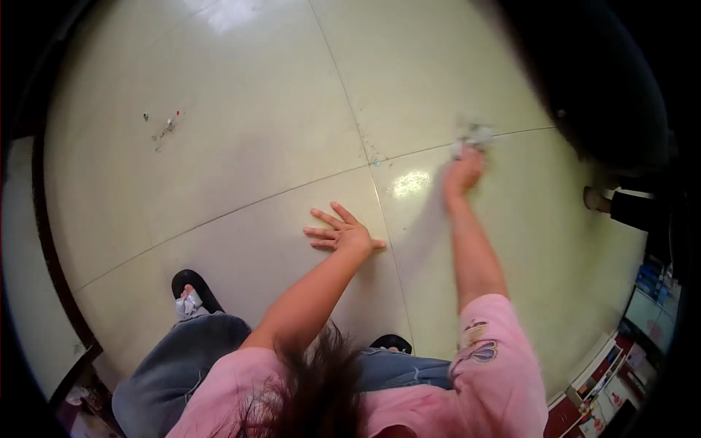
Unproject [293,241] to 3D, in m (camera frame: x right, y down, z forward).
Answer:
(-0.108, 0.027, 0.460)

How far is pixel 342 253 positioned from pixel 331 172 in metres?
0.170

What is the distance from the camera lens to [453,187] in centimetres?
40.2

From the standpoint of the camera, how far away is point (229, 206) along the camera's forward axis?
44.4cm

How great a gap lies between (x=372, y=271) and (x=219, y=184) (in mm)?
393

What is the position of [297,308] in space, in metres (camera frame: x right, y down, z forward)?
(-0.058, 0.098, 0.260)

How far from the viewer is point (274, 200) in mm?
442

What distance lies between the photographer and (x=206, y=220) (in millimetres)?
449

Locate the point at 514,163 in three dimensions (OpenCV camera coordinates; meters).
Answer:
(0.412, -0.156, 0.416)

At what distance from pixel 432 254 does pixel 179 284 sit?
0.611 m

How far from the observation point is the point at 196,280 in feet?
1.480

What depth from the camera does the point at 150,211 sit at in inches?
16.76

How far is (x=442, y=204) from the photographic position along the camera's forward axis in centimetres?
44.5

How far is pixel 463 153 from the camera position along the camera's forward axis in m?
0.412

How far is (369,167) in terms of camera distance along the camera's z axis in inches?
17.03
